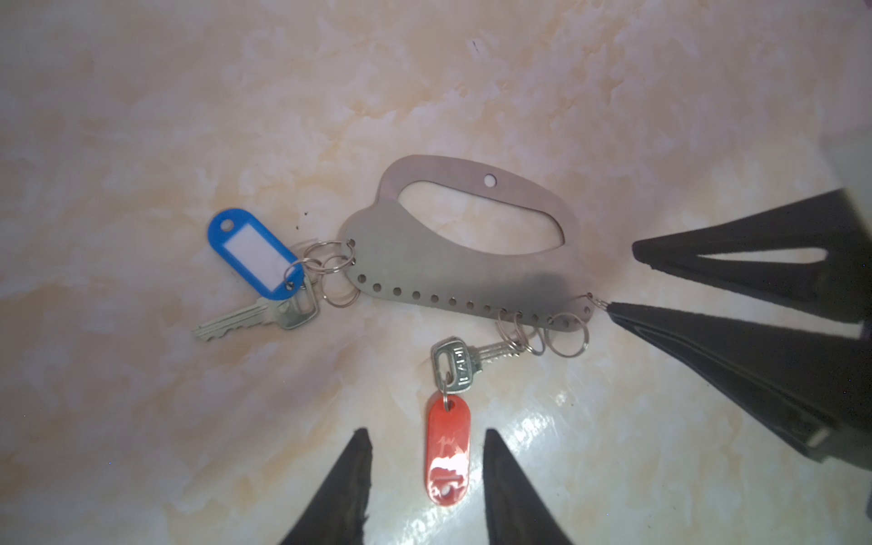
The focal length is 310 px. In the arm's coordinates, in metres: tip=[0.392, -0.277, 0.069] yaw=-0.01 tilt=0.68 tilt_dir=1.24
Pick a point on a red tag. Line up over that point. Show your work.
Red tag: at (448, 453)
Going straight down, the gripper lands at: (391, 403)
Gap right in the picture ~ 0.029 m
Gap up in the picture ~ -0.024 m
Picture right, in the arm's axes = (cos(yaw), sin(yaw)) = (cos(-0.01), sin(-0.01)) = (1.000, -0.010)
Picture up, in the arm's axes = (-sin(yaw), cos(yaw)) = (0.010, 1.000)
Move = gap right * picture right + gap up * picture up = 0.029 * (1.000, -0.010) + (-0.024) * (0.010, 1.000) = (0.029, -0.024) m
Target = tip + move = (0.392, -0.277) + (0.029, -0.024) = (0.421, -0.301) m
Distance to move = sqrt(0.029**2 + (-0.024)**2) = 0.038 m
Lined up before moving (within 0.02 m)? 0.038 >= 0.02, so no
